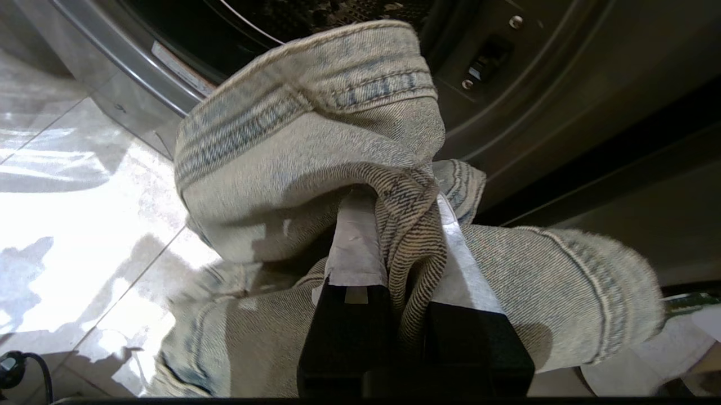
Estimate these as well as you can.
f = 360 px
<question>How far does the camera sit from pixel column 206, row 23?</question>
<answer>445 millimetres.</answer>
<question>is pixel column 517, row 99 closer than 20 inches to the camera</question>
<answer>Yes.</answer>
